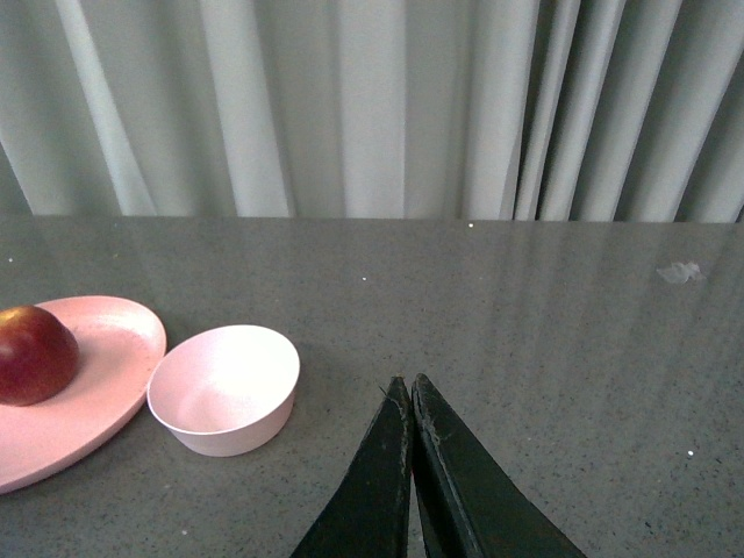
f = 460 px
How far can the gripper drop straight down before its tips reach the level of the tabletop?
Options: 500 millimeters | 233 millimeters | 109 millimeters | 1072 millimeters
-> 233 millimeters
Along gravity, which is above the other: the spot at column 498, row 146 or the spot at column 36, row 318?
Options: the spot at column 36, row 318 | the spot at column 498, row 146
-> the spot at column 498, row 146
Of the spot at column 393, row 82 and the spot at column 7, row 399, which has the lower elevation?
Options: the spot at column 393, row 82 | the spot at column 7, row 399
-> the spot at column 7, row 399
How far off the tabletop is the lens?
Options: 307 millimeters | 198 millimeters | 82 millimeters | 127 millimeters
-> 307 millimeters
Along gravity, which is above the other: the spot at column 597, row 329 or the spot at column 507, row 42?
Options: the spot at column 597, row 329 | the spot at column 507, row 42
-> the spot at column 507, row 42
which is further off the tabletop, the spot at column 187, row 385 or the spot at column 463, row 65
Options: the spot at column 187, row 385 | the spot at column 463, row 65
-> the spot at column 463, row 65
